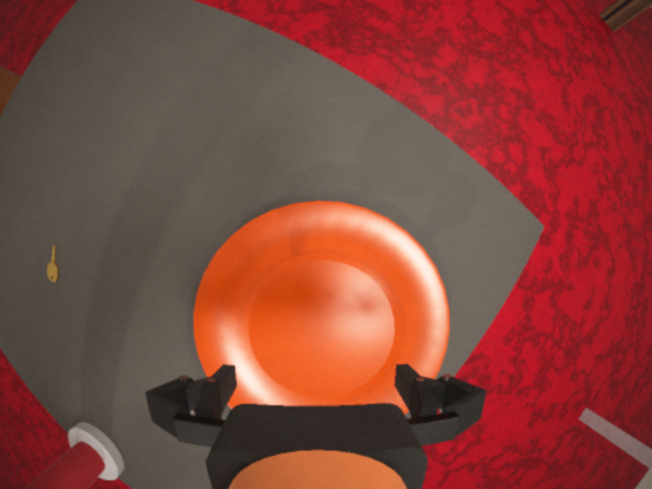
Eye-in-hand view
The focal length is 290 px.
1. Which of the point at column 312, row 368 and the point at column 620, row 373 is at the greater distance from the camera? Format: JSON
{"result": "point at column 620, row 373"}
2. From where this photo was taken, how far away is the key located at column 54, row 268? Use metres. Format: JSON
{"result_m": 0.240}
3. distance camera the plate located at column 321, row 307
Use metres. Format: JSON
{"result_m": 0.245}
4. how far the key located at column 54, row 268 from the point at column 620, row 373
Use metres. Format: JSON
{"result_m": 2.256}
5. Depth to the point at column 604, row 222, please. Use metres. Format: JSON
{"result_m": 0.942}
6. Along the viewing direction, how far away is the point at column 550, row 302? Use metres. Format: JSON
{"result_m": 0.941}
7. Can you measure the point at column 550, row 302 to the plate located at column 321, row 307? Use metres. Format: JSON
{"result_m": 1.167}
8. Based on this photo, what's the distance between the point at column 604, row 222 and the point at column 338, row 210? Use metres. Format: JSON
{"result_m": 1.480}
